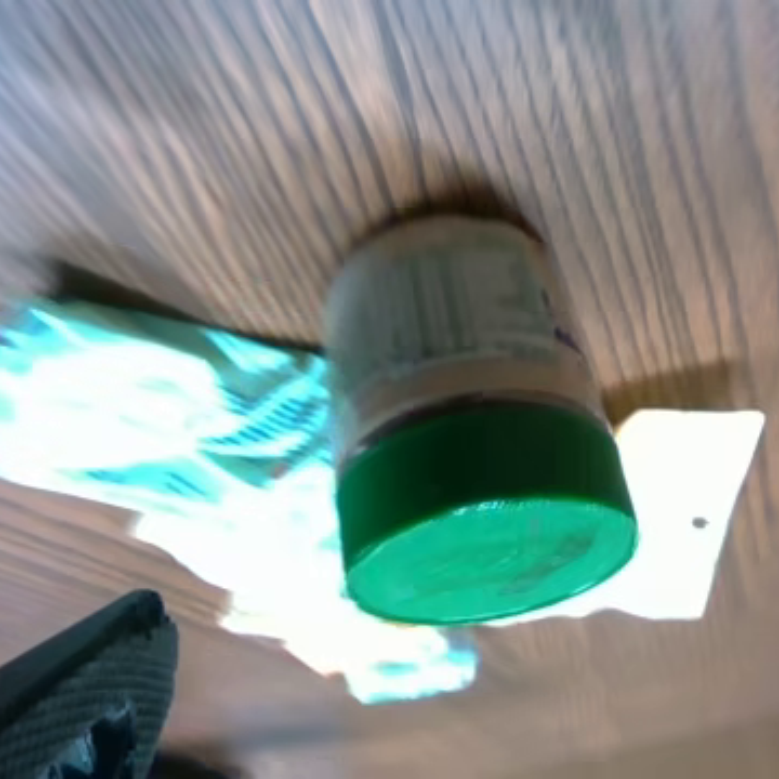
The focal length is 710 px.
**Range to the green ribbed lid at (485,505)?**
The green ribbed lid at (485,505) sits about 5.1 inches away.

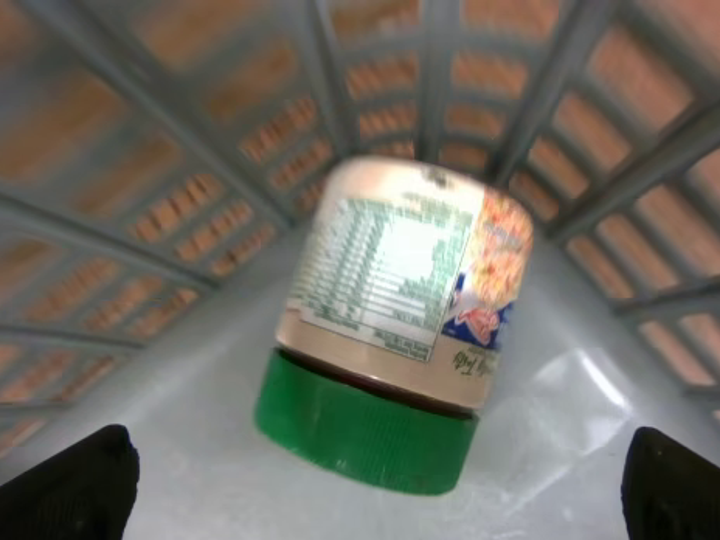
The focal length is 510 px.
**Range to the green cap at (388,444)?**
The green cap at (388,444) sits about 5.0 inches away.

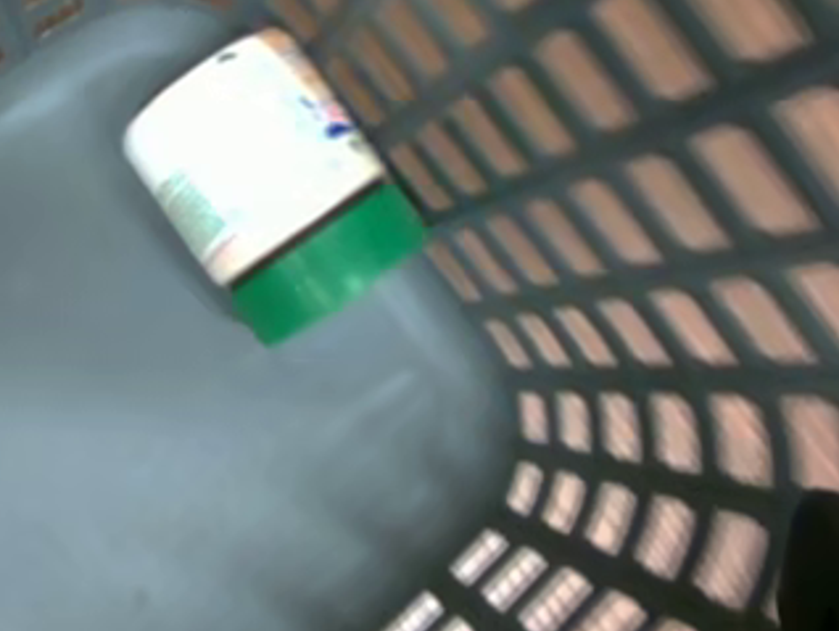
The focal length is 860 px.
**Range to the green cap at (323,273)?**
The green cap at (323,273) sits about 10.2 inches away.

